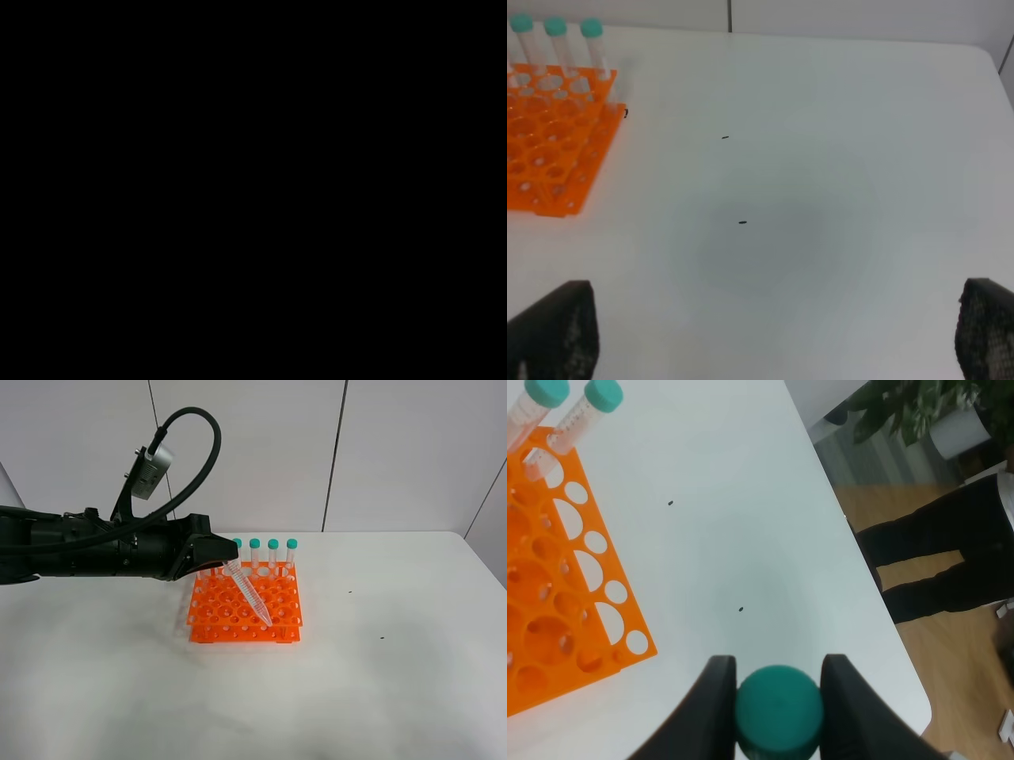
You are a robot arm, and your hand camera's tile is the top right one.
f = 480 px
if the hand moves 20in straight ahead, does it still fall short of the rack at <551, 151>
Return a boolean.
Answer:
false
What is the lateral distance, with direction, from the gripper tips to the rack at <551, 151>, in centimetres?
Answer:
20.0cm left
